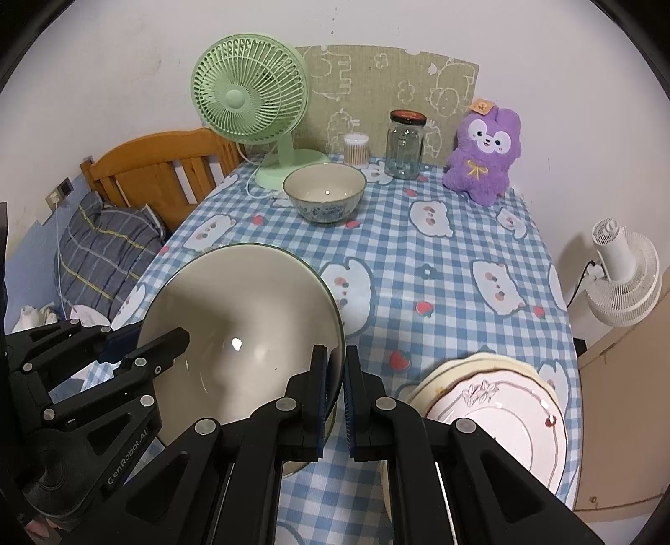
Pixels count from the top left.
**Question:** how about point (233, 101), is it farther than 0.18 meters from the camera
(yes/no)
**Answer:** yes

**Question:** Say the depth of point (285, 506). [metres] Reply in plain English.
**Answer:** The camera sees point (285, 506) at a depth of 0.178 meters.

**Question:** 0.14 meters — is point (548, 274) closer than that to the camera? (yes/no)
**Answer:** no

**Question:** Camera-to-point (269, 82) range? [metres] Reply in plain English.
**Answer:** Point (269, 82) is at a depth of 0.277 meters.

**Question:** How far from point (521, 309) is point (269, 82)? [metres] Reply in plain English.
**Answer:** The distance from point (269, 82) to point (521, 309) is 0.487 meters.

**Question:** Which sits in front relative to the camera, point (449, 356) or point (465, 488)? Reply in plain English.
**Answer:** Of point (449, 356) and point (465, 488), the lower depth value goes to point (465, 488).

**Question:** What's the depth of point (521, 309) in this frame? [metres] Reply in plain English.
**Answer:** The z-distance from the camera to point (521, 309) is 0.297 meters.

